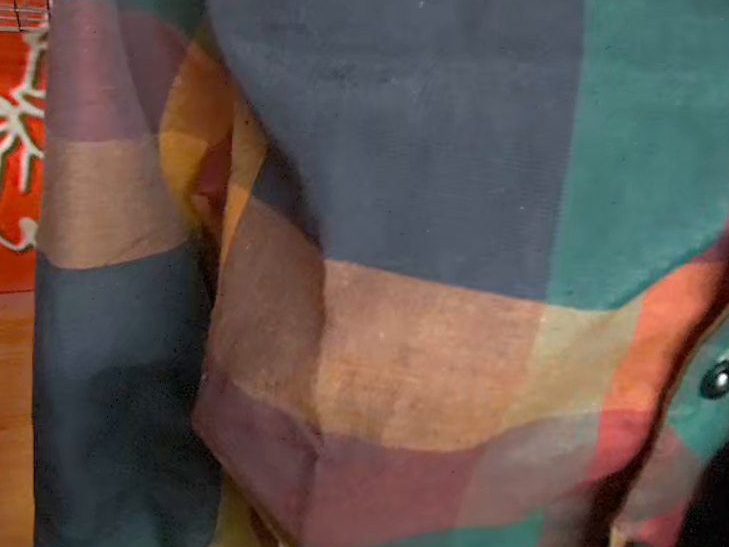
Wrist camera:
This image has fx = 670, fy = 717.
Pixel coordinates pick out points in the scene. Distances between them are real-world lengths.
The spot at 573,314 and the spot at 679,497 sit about 0.075m from each other.
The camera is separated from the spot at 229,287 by 0.207m.
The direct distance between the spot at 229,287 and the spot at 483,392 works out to 0.079m.
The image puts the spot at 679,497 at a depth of 0.217m.
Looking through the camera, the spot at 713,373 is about 0.189m away.
